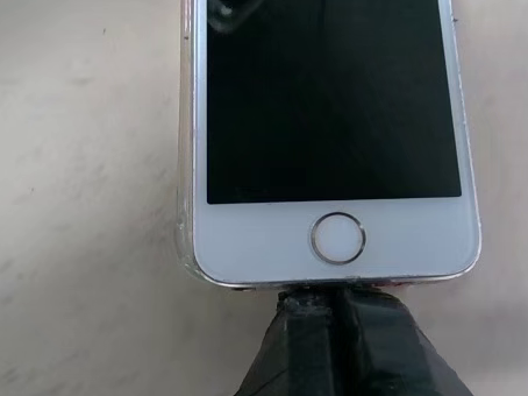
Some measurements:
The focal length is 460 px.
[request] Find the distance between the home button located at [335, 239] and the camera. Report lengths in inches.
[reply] 3.5in.
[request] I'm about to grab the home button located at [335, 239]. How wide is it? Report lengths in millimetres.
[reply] 10mm.
